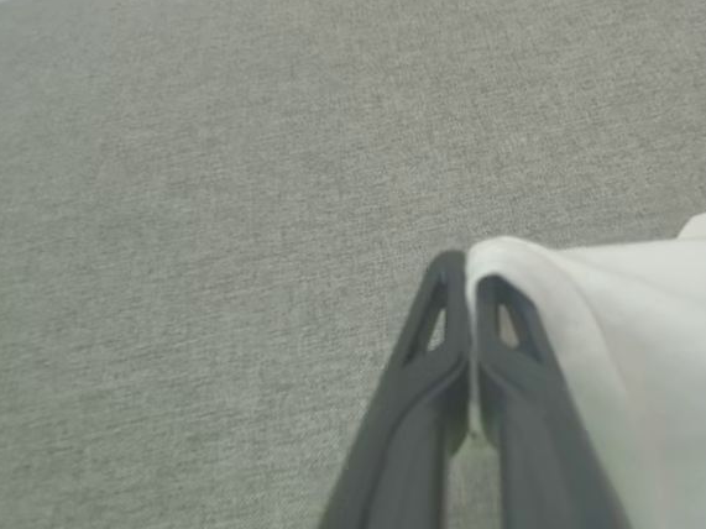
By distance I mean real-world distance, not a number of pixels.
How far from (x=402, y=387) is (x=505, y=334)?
0.76 inches

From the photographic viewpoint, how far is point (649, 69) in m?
0.199

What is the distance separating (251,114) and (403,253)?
0.099 metres

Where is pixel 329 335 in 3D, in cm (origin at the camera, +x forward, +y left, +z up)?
(18.0, 0.6, -2.0)

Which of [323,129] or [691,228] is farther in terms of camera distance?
[323,129]

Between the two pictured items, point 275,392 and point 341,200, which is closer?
point 275,392

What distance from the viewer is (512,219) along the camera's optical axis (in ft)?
0.597

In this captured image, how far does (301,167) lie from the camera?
222mm

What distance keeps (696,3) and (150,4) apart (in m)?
0.279

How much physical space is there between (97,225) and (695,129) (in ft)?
0.688

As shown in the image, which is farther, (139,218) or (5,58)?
(5,58)

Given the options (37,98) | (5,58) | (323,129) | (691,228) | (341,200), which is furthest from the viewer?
(5,58)

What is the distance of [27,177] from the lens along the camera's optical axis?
26.8 centimetres

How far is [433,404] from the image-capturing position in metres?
0.075

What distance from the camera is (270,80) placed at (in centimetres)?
26.0

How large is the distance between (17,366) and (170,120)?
106mm

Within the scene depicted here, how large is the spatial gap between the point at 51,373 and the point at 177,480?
5.8cm

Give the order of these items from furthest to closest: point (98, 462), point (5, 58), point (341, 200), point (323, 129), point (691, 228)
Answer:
1. point (5, 58)
2. point (323, 129)
3. point (341, 200)
4. point (98, 462)
5. point (691, 228)

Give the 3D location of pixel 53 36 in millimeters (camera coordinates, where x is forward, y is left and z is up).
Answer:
(353, 155, 121)

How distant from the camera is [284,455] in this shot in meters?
0.166

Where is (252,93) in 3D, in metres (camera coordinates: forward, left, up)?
(0.259, 0.039, 0.070)

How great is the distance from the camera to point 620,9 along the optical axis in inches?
8.83

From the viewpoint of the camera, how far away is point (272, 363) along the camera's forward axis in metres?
0.181
